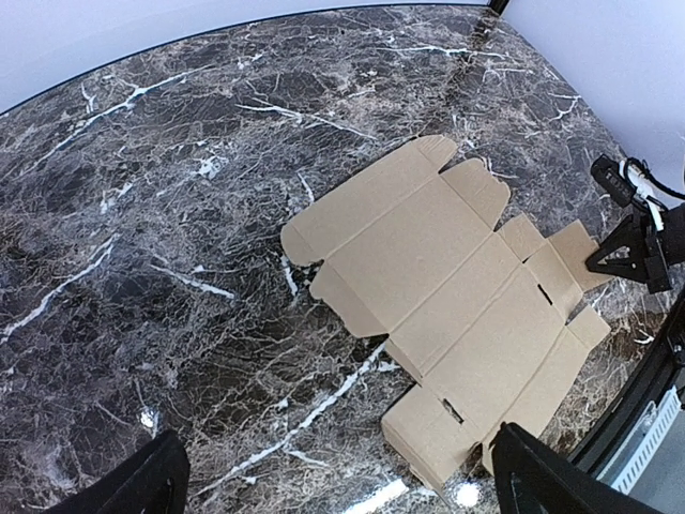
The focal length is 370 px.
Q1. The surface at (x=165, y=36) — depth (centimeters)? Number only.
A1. 43.2

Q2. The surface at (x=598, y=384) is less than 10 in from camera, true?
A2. No.

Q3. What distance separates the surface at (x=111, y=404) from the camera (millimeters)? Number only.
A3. 257

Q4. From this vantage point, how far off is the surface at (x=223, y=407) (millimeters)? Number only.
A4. 277

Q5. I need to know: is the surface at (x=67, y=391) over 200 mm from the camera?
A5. Yes.

